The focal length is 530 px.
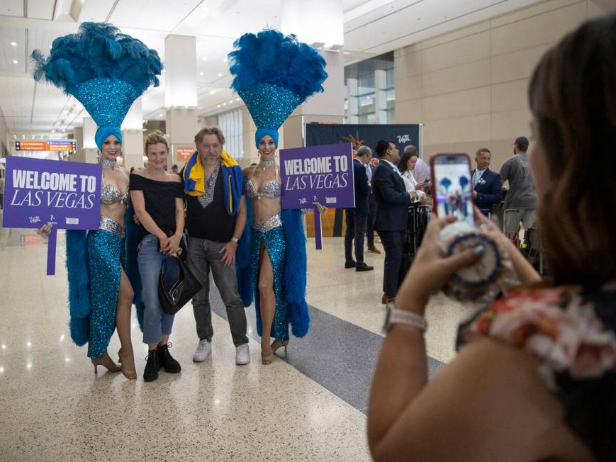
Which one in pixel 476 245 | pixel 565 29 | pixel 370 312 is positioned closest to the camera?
pixel 476 245

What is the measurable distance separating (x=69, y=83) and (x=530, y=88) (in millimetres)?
3235

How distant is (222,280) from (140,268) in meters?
0.53

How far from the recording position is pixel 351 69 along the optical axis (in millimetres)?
16938

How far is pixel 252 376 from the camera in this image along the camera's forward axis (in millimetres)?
3246

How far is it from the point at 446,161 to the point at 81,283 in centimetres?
275

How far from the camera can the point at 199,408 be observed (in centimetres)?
279

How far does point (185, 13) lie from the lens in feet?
38.6

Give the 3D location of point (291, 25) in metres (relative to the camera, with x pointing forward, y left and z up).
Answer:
(8.51, 0.26, 3.30)

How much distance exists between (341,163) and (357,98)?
1419 centimetres

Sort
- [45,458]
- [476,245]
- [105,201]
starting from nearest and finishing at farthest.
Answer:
1. [476,245]
2. [45,458]
3. [105,201]

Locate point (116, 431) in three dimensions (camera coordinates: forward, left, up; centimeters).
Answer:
(255, 92, -97)

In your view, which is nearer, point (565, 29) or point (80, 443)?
point (80, 443)

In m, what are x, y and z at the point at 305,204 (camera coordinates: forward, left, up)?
(3.57, 0.01, 0.18)

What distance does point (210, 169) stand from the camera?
3.48 m

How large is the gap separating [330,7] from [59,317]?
245 inches

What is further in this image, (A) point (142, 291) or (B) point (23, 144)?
(B) point (23, 144)

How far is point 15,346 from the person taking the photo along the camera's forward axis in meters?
3.89

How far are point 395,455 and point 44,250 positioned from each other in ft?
31.6

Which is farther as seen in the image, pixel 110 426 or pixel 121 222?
pixel 121 222

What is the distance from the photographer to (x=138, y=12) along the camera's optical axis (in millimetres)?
11552

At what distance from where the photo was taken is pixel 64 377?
3.28 meters

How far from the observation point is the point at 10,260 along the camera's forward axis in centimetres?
794
